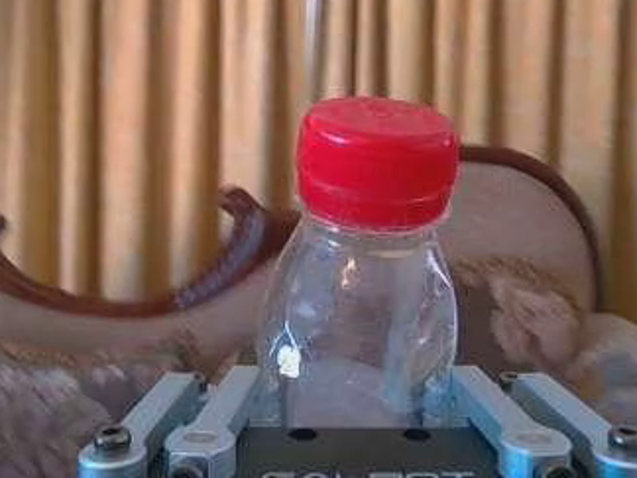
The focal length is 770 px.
Is pixel column 61, row 323 set back farther from the camera than pixel column 506, row 111?
No
Relative to the camera, is pixel column 535, row 246 farther off than pixel column 551, row 119?
No
is pixel column 520, row 360 more distant from the lens than pixel column 20, row 128
No
what depth is pixel column 95, row 323 at
Reply in plain English.
Pixel column 95, row 323 sits 5.5 ft from the camera.
Give me the direct distance from pixel column 535, row 246 to pixel column 95, row 323. Reply in plain English.
Pixel column 95, row 323 lies at a distance from pixel column 535, row 246 of about 3.1 ft.
Estimate the true distance between pixel column 506, row 111 and pixel column 20, row 128. Reply in plain English.
The Euclidean distance from pixel column 506, row 111 to pixel column 20, row 128 measures 4.7 ft.
How far do you reckon pixel column 61, row 323 is from pixel column 551, row 119? Reply in plain English.
From pixel column 61, row 323 to pixel column 551, row 119 it is 4.8 ft.
